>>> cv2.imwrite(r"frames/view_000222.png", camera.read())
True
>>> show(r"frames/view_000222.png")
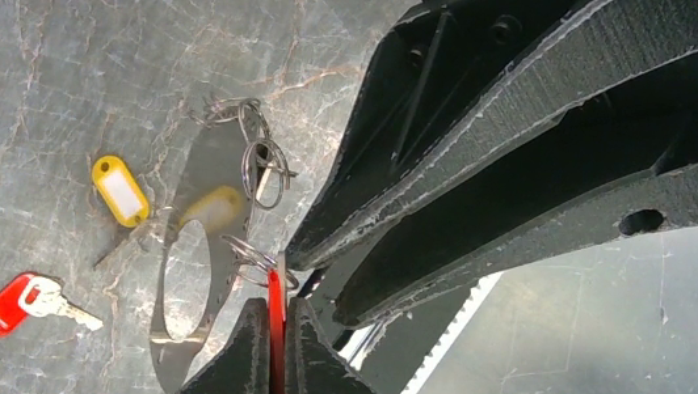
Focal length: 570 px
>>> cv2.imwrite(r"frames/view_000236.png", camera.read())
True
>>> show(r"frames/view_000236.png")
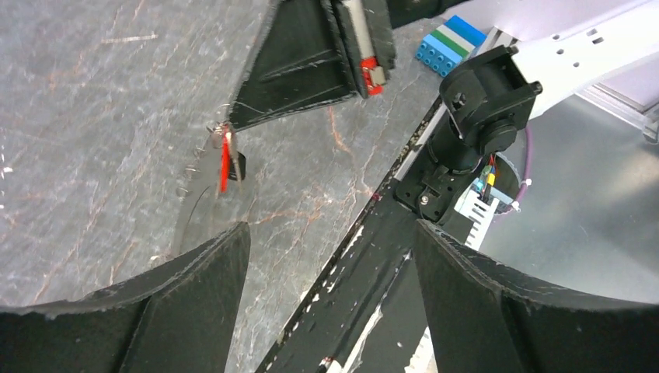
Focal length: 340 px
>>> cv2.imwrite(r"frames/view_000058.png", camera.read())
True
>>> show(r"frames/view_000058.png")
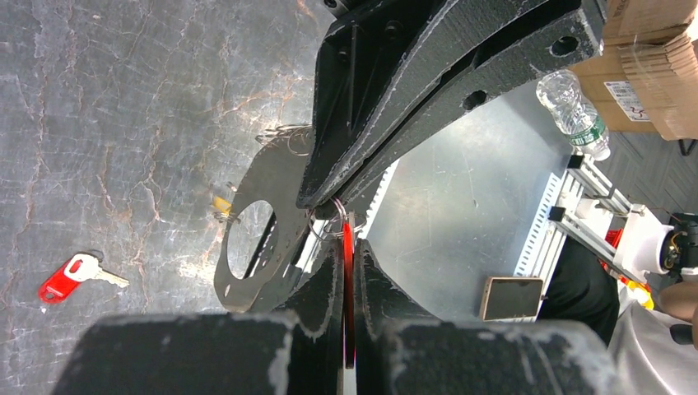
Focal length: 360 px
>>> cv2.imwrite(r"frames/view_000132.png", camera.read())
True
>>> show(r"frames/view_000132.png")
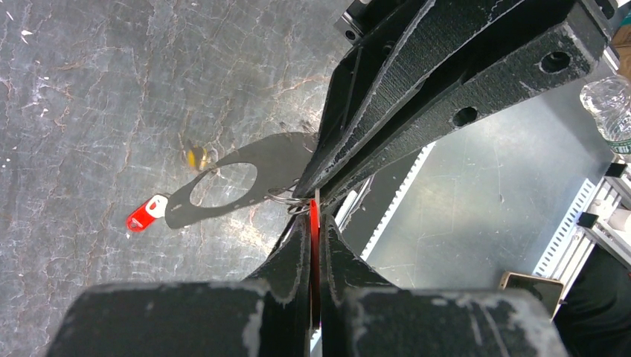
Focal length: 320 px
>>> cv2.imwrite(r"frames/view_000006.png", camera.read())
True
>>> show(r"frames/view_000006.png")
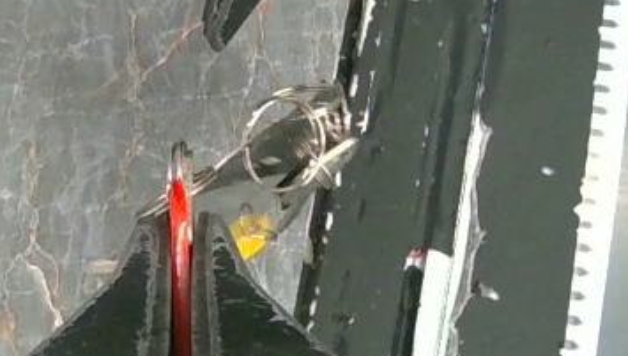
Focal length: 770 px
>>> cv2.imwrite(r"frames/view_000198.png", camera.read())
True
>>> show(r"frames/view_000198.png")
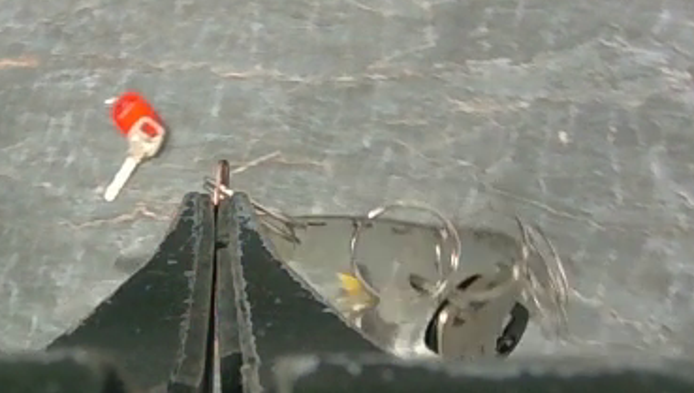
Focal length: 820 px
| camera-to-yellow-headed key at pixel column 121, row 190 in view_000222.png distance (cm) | 33.7 |
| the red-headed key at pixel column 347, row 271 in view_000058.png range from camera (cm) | 10.4 |
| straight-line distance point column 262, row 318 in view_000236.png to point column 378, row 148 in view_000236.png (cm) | 24.2 |
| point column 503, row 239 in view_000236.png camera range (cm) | 39.9 |
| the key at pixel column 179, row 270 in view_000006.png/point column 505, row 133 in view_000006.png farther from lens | point column 505, row 133 in view_000006.png |
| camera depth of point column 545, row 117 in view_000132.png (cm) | 54.2 |
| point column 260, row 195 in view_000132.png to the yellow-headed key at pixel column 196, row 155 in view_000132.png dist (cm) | 9.0 |
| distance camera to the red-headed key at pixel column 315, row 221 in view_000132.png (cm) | 12.5 |
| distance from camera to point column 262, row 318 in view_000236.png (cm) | 32.2 |
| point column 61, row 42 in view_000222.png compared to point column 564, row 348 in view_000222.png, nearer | point column 61, row 42 in view_000222.png |
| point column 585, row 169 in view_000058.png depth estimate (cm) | 69.7 |
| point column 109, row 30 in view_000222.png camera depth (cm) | 33.2 |
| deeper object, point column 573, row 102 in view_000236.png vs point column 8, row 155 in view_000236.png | point column 573, row 102 in view_000236.png |
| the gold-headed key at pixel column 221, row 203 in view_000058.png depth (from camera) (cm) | 38.6 |
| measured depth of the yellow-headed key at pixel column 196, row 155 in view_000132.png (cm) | 37.3 |
